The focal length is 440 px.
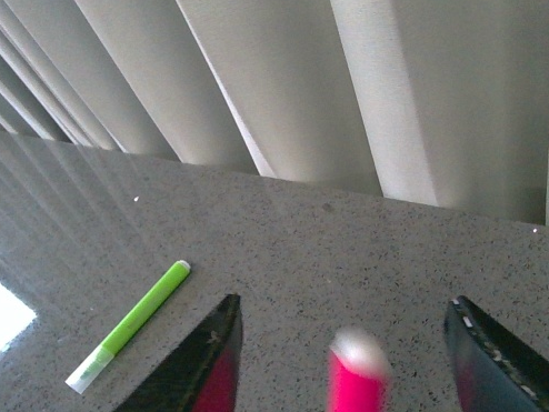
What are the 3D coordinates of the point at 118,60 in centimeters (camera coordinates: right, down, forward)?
(-16.4, -15.4, 47.6)

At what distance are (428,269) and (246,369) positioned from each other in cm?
15.1

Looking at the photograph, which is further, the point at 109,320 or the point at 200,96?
the point at 200,96

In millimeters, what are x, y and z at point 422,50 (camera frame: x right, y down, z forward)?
(96, -101, 282)

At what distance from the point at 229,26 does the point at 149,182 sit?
26.4cm

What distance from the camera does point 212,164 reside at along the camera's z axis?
0.556 meters

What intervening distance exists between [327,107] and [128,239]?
25.9cm

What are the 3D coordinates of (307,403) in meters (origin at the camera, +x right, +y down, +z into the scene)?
(0.021, 0.125, 0.278)

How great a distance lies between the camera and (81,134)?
72.6 centimetres

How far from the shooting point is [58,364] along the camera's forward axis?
15.28 inches

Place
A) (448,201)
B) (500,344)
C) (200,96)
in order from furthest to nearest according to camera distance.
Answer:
(200,96)
(448,201)
(500,344)

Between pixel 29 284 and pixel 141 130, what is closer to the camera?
pixel 29 284

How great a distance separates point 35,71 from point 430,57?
59.1 cm

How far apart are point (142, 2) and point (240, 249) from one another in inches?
9.95

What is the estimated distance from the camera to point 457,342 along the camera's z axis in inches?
3.59

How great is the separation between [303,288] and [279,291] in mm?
21

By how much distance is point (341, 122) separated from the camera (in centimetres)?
43.6

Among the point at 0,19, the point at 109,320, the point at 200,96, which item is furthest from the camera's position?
the point at 0,19

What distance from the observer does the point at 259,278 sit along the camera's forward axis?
1.239ft

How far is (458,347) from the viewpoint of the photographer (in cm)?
9.2

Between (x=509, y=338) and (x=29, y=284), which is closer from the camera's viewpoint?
(x=509, y=338)

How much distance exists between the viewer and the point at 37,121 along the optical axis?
2.672 ft

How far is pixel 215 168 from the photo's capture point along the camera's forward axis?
539 millimetres
